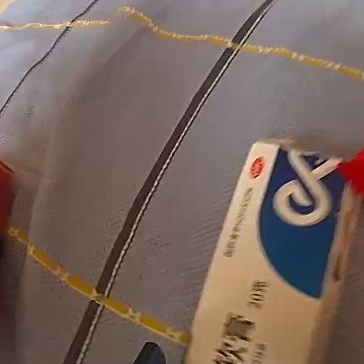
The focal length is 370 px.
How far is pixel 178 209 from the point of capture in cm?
16.7

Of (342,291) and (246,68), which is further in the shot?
(246,68)

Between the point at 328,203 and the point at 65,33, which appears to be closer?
the point at 328,203

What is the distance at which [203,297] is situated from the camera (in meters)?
0.135

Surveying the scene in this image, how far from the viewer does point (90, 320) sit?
0.505ft

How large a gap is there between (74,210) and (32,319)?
57 mm

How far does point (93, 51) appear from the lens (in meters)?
0.247

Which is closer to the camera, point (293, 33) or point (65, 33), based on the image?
point (293, 33)

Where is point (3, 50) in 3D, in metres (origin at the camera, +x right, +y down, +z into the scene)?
(-0.171, -0.126, 0.305)

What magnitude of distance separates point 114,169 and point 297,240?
0.331 feet

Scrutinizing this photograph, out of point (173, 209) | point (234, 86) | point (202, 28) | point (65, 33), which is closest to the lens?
point (173, 209)

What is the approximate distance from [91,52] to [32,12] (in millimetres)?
147

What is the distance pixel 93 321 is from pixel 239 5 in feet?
0.682

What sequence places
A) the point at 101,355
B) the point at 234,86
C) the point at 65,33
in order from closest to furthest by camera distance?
1. the point at 101,355
2. the point at 234,86
3. the point at 65,33

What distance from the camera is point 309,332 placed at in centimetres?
11.5

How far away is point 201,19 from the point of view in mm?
232

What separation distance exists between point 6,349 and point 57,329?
0.036 metres

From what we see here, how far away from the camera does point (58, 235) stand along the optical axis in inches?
7.05

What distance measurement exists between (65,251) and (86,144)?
0.061m

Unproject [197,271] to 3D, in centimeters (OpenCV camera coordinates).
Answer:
(0.6, 3.6, 15.0)

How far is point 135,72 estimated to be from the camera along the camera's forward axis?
0.221m

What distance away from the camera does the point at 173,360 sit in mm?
135

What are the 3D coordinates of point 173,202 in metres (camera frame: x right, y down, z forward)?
(-0.004, 0.009, 0.169)
